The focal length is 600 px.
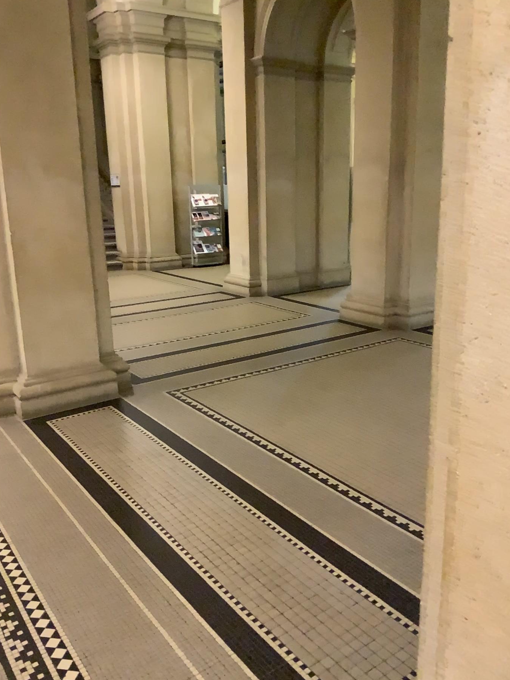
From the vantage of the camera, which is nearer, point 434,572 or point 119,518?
point 434,572

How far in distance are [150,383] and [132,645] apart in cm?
285

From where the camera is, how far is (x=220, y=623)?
2.24 m

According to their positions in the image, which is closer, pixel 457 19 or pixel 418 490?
pixel 457 19

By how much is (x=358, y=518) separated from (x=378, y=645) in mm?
813

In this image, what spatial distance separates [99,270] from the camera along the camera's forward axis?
4637 mm

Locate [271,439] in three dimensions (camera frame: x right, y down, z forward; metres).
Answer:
(0.10, 0.63, 3.82)

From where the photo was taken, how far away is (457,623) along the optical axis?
116 centimetres

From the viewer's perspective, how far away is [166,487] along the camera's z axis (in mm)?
3250

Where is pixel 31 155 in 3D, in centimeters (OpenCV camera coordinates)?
(-151, -125, 403)

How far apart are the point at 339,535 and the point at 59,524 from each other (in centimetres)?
133

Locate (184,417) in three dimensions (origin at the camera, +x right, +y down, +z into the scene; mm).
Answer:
(-499, 542, 4226)

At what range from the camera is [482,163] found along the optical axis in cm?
94

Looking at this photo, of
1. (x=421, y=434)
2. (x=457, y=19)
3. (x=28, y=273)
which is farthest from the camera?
(x=28, y=273)

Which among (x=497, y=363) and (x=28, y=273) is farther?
(x=28, y=273)

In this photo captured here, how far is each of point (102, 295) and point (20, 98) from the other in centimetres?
152

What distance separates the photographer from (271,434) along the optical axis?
154 inches

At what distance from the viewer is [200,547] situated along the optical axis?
8.90 feet

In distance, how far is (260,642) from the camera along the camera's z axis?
2143mm

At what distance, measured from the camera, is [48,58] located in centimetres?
399

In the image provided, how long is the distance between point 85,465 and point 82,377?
115 cm

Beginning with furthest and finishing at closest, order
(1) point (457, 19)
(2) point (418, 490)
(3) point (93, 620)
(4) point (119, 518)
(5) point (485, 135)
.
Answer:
(2) point (418, 490) > (4) point (119, 518) > (3) point (93, 620) > (1) point (457, 19) > (5) point (485, 135)

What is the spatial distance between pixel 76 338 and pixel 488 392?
3.91m
